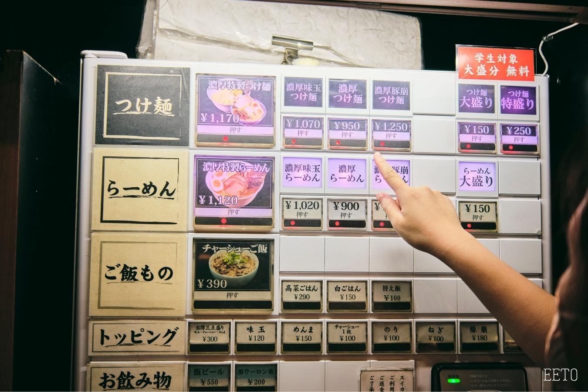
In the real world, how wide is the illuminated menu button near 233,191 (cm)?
9.9
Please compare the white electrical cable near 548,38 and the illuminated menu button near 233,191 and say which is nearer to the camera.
illuminated menu button
